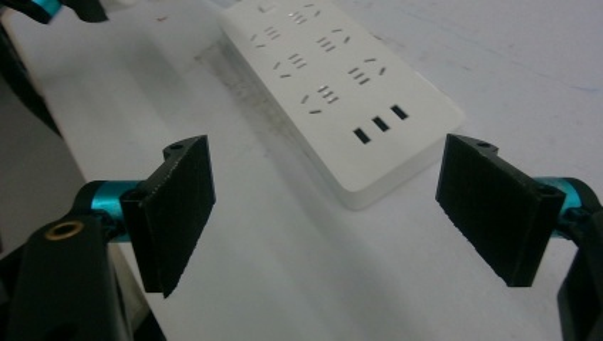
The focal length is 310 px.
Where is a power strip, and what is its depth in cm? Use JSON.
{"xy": [371, 117], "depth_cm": 19.2}
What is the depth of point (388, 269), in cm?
17.7
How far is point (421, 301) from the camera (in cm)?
16.6
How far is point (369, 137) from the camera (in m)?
0.186
